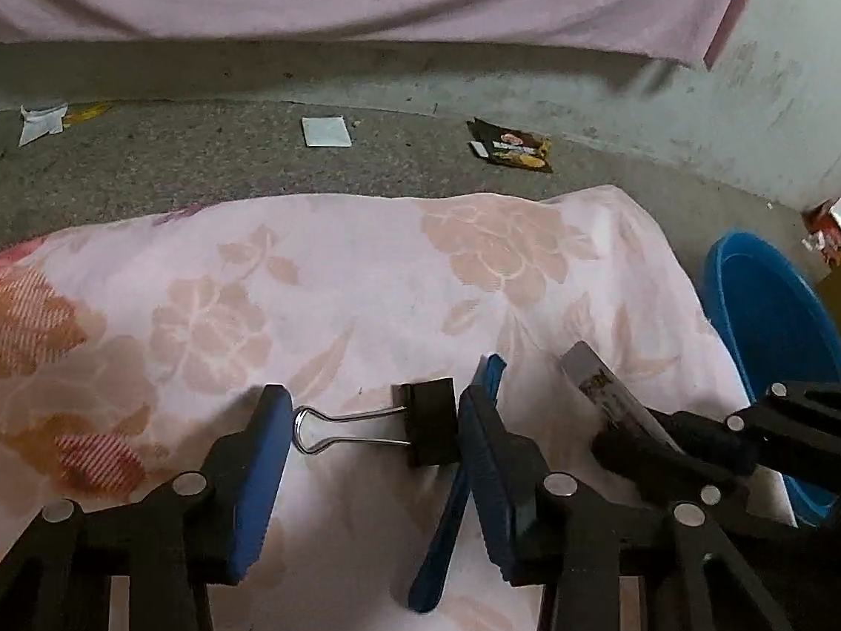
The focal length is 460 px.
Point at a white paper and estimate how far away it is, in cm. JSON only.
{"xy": [326, 131], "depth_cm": 94.7}
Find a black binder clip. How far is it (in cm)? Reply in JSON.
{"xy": [428, 424], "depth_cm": 12.1}
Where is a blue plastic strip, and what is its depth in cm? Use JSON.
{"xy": [454, 513], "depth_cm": 11.5}
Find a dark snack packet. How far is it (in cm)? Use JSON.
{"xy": [513, 147], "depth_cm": 106.5}
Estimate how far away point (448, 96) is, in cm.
101.8
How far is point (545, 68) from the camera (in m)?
0.960
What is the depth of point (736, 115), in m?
1.074
